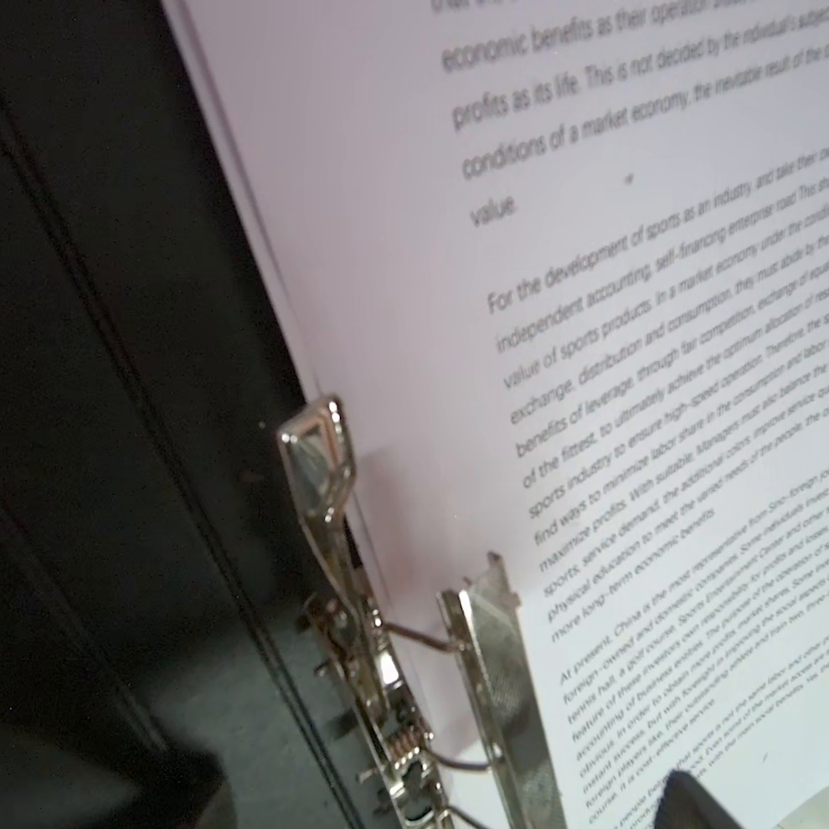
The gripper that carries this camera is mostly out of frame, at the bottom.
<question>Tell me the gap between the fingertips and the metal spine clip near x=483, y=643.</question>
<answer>3.3cm.</answer>
